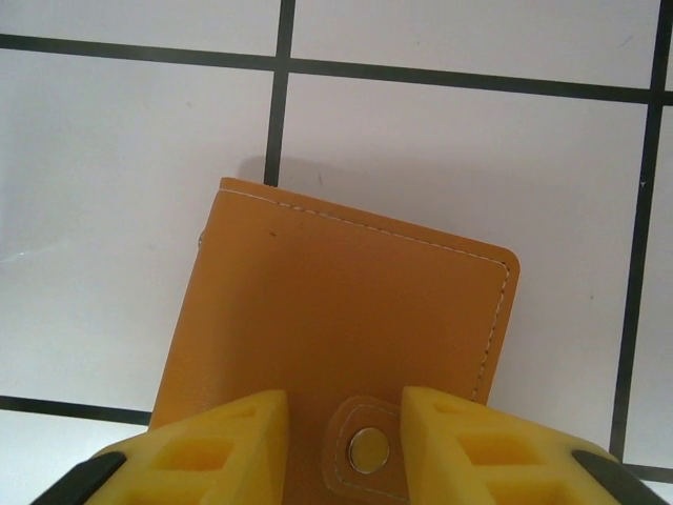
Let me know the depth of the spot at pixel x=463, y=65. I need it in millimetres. roughly 110 millimetres
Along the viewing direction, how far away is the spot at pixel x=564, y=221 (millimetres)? roughly 110 millimetres
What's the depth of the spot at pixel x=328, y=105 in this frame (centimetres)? roughly 11.1 centimetres
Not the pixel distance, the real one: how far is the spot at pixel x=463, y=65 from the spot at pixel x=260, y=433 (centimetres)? roughly 10.1 centimetres
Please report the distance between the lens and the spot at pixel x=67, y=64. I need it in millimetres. roughly 113 millimetres
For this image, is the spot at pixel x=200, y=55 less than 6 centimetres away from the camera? no
